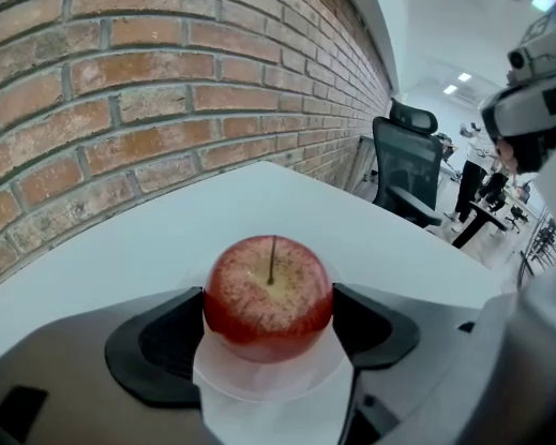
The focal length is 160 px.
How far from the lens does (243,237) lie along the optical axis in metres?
0.21

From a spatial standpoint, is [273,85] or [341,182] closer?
[273,85]

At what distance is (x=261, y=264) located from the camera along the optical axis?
0.10 metres

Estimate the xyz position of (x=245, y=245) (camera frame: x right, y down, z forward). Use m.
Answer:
(-0.021, 0.015, 0.103)

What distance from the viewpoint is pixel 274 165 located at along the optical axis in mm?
398

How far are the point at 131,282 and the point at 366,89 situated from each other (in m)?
1.45

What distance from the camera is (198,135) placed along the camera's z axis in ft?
0.84

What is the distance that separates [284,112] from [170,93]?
30.5cm

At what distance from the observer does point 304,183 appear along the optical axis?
333 millimetres

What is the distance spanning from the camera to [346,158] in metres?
1.06

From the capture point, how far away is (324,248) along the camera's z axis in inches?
8.05

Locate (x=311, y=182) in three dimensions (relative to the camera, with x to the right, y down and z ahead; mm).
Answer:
(72, -85, 339)

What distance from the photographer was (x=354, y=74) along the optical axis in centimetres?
61.0

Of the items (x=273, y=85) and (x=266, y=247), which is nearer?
(x=266, y=247)

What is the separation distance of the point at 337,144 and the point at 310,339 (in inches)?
36.95

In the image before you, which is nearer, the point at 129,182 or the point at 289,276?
the point at 289,276

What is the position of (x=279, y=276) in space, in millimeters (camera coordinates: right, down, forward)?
(1, 32, 95)

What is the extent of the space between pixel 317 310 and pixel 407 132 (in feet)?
3.39

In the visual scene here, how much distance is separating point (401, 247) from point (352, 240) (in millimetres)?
81

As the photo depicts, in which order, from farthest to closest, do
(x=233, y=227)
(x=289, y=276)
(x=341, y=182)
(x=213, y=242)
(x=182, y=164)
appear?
(x=341, y=182) → (x=182, y=164) → (x=233, y=227) → (x=213, y=242) → (x=289, y=276)

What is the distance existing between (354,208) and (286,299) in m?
0.24

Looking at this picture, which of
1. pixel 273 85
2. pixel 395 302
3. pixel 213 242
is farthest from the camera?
pixel 273 85

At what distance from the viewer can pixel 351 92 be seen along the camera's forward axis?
26.64 inches
